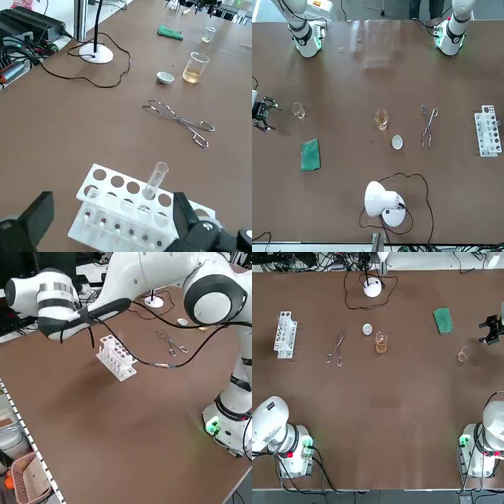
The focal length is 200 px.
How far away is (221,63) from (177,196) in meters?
1.071

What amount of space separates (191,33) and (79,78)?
0.914 meters

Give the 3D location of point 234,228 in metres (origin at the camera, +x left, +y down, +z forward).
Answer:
(-0.231, 0.219, 0.427)

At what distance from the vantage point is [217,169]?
53.5 cm

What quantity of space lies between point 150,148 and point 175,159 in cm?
7.0

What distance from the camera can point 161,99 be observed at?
0.709m

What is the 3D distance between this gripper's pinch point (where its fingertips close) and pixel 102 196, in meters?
0.178

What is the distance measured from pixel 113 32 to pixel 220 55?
0.586 m

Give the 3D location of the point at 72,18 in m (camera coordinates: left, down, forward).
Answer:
(0.289, -0.585, 1.104)

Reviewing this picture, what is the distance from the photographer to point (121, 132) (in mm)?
561

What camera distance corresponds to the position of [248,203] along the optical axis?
47.7 centimetres

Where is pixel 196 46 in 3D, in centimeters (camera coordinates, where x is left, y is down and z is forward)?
(-39.6, -44.3, 113.6)

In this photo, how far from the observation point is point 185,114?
0.675m

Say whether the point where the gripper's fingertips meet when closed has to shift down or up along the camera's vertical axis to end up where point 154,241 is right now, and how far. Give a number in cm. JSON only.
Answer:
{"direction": "down", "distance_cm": 14.8}

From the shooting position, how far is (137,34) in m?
1.087

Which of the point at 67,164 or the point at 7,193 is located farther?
the point at 67,164

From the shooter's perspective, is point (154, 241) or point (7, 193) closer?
point (154, 241)

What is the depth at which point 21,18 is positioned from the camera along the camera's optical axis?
2.754 feet

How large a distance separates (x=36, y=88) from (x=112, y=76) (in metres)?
0.267

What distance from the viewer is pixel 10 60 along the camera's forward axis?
0.661 m

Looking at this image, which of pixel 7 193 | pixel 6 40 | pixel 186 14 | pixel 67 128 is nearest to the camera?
pixel 7 193

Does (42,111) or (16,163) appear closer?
(16,163)

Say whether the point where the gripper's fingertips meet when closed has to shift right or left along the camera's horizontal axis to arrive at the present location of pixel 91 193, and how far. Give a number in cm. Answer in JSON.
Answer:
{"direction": "left", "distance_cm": 4.7}

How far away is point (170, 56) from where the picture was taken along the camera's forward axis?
0.973 metres

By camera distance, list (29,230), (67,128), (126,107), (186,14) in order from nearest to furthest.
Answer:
(29,230)
(67,128)
(126,107)
(186,14)

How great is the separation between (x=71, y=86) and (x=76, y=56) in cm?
20.1

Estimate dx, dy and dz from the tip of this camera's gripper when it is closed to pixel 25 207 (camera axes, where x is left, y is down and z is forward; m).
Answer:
(0.180, 0.100, 0.224)
